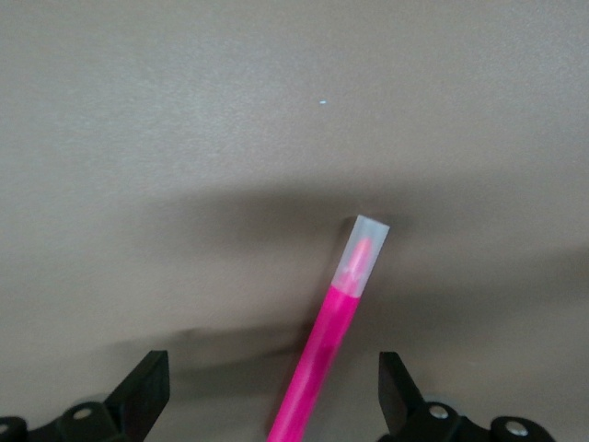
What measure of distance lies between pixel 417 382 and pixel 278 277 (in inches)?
3.61

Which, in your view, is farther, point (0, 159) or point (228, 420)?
point (228, 420)

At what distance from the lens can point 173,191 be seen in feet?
0.520

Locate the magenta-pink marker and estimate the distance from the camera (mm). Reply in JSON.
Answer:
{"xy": [327, 354], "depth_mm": 161}

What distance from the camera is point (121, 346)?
0.169 metres

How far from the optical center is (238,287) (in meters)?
0.168

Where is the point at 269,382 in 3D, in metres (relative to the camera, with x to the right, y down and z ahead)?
(-0.014, 0.079, 0.177)

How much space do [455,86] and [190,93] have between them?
0.116m

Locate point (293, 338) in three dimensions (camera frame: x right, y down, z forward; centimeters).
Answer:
(-0.2, 5.5, 17.4)

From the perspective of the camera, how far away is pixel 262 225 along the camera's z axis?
0.537 ft

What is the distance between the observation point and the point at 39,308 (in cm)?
16.3

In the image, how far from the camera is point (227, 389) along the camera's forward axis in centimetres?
17.6

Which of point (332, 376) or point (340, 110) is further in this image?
point (332, 376)

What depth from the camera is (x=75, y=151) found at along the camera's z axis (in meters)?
0.153

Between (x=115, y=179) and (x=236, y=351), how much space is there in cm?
9.8

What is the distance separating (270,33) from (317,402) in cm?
17.6

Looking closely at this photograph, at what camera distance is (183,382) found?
6.86 inches
